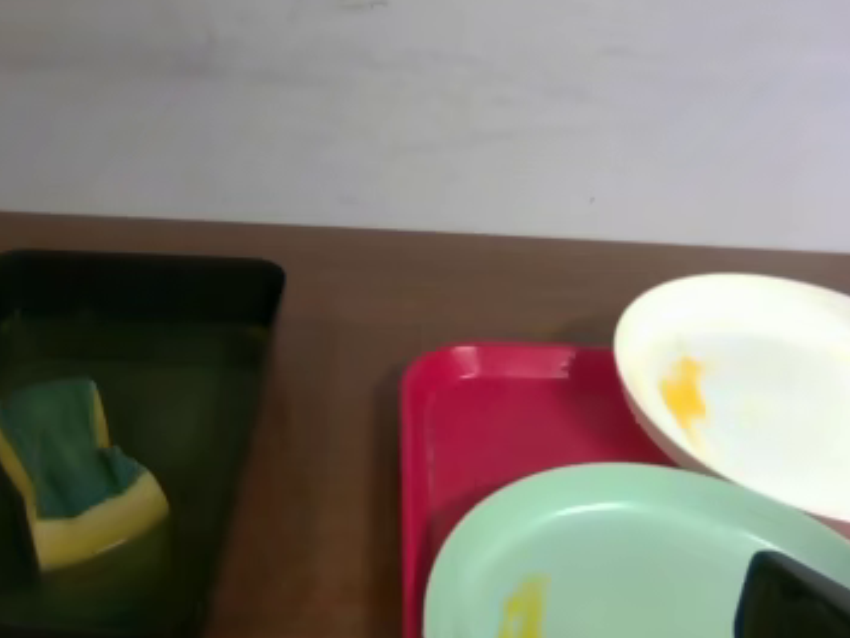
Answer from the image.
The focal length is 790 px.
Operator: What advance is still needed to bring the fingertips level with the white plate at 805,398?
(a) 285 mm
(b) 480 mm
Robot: a
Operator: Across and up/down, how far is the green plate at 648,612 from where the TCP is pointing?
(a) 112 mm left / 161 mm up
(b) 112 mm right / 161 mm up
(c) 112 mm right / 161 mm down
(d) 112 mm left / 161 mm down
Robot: c
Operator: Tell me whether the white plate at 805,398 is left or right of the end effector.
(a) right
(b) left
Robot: a
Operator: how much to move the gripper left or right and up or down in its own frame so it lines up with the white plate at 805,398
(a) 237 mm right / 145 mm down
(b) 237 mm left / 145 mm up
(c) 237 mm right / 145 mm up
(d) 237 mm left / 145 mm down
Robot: a
